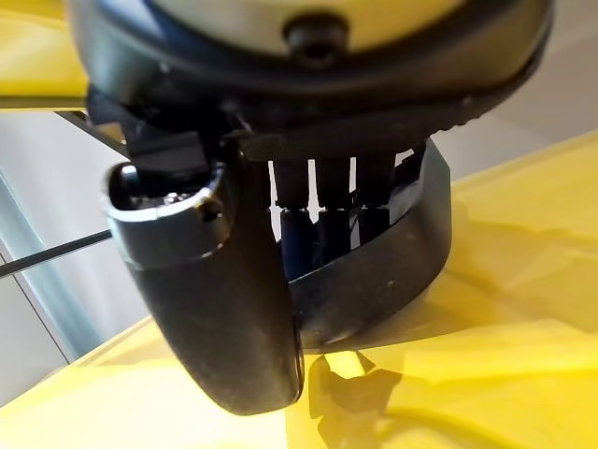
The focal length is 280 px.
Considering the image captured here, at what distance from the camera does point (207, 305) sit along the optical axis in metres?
0.070

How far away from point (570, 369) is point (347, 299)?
0.083 meters

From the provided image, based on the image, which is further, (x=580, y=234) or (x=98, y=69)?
(x=580, y=234)

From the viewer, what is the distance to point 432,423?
0.346 feet

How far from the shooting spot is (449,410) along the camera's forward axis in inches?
4.22

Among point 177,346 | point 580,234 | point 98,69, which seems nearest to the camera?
point 98,69

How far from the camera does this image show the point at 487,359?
0.118 meters

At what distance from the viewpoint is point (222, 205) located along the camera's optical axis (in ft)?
0.207

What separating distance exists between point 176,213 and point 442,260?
4.22 inches

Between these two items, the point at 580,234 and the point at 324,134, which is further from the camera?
the point at 580,234

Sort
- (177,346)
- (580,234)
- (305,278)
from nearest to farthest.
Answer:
1. (177,346)
2. (305,278)
3. (580,234)

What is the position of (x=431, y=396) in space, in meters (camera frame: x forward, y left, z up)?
(0.115, -0.054, -0.066)

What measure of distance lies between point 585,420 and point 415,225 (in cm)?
7.9

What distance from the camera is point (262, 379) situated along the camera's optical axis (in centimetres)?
8.5

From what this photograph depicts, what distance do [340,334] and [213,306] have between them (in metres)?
0.068

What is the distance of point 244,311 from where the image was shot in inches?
2.88

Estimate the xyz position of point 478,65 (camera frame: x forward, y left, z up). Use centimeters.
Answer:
(4.5, -2.9, 2.7)

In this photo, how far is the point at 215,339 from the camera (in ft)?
0.246

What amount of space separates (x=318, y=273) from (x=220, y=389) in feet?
0.165

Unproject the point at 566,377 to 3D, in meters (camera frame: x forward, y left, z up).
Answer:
(0.099, -0.095, -0.051)

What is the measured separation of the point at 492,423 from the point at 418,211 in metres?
0.078

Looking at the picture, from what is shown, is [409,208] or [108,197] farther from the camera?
[409,208]

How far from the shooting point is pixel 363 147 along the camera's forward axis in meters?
0.069
